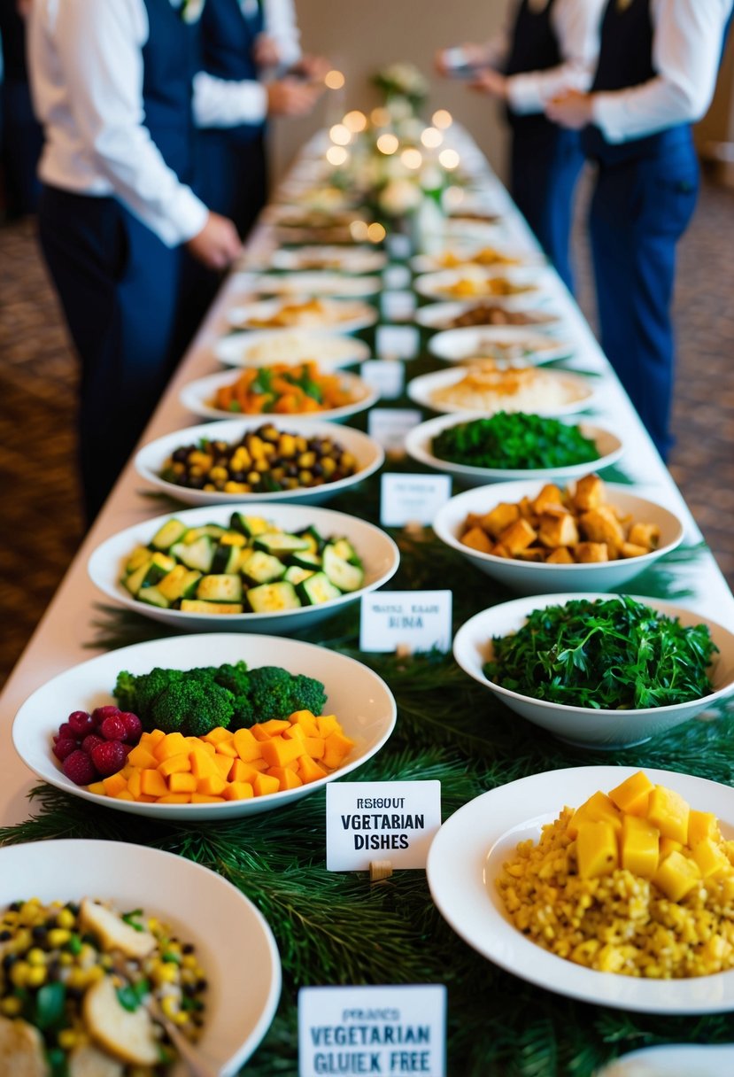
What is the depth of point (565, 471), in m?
1.554
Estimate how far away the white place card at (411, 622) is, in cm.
117.8
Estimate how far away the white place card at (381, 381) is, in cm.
199.1
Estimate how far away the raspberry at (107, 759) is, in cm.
89.1
